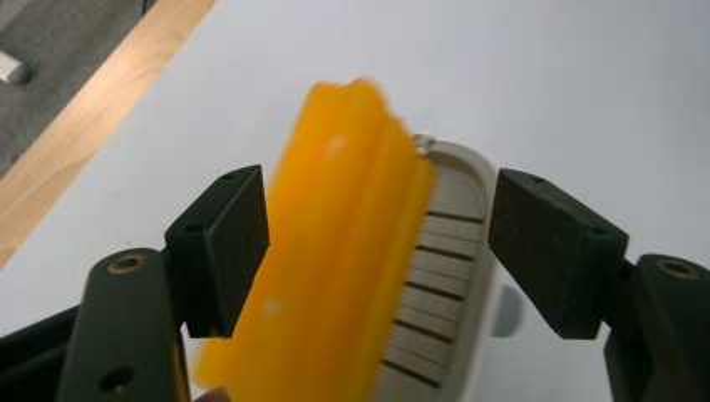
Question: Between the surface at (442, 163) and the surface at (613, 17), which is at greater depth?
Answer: surface at (613, 17)

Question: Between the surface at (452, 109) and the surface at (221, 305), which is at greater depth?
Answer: surface at (452, 109)

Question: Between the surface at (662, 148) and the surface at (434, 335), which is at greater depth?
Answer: surface at (662, 148)

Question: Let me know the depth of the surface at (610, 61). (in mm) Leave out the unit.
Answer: 226

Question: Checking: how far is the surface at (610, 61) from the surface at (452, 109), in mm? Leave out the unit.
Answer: 106

